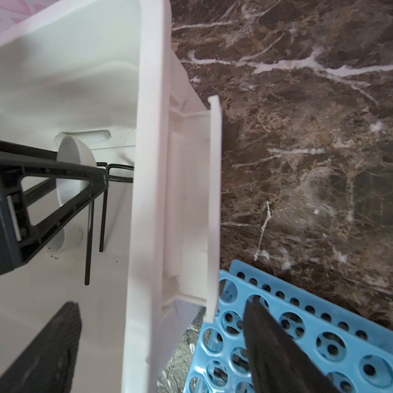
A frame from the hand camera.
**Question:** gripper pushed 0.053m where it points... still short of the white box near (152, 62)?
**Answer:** yes

